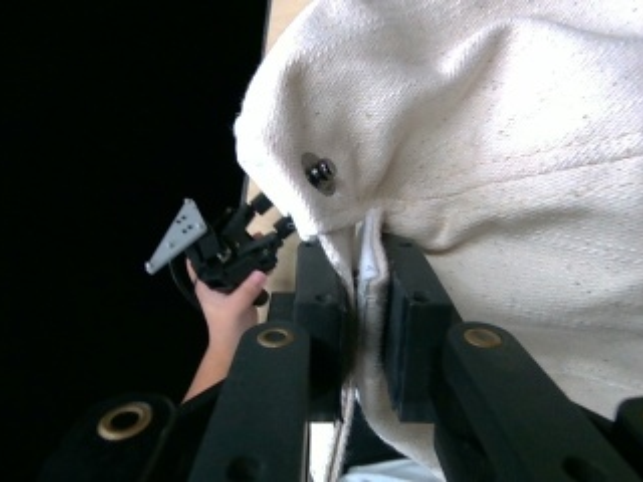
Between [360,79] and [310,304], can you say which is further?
[360,79]

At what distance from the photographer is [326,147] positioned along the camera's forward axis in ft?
0.339

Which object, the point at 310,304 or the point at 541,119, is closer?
the point at 310,304

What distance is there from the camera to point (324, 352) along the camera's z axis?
0.080 meters

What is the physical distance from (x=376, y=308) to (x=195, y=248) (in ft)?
1.307

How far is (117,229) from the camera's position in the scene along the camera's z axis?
112.5 cm

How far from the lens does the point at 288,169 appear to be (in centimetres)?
9.1

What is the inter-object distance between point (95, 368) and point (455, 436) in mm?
1269

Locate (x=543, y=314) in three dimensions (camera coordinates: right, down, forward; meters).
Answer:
(0.067, 0.022, 0.131)

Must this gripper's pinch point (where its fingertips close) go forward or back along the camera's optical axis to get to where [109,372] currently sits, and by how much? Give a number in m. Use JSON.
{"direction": "forward", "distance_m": 1.053}

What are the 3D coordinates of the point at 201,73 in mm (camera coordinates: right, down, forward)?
(-335, -471, 1218)

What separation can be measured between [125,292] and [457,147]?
1.188 metres

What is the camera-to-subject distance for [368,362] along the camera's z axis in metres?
0.093

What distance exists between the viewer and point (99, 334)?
1.130m

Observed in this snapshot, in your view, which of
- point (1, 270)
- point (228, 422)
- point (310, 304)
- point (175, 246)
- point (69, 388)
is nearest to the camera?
point (228, 422)

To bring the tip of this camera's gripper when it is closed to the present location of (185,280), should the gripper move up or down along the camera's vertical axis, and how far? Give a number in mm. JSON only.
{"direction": "down", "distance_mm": 40}

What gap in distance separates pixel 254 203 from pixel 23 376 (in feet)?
2.898

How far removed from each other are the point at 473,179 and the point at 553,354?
0.198 ft

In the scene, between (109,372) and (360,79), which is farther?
(109,372)

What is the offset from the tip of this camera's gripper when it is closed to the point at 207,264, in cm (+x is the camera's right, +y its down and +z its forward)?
(-12.8, 1.8, 35.2)

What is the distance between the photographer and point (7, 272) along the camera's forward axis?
0.964 meters

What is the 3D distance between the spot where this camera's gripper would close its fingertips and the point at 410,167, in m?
0.036

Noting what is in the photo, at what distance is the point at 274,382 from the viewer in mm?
61

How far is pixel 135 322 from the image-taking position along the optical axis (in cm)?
119.6

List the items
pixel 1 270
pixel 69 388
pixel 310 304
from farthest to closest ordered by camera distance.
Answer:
pixel 69 388 > pixel 1 270 > pixel 310 304

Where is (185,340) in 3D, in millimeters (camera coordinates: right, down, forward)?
(-414, 303, 1327)

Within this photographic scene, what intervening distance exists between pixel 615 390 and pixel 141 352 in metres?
1.275
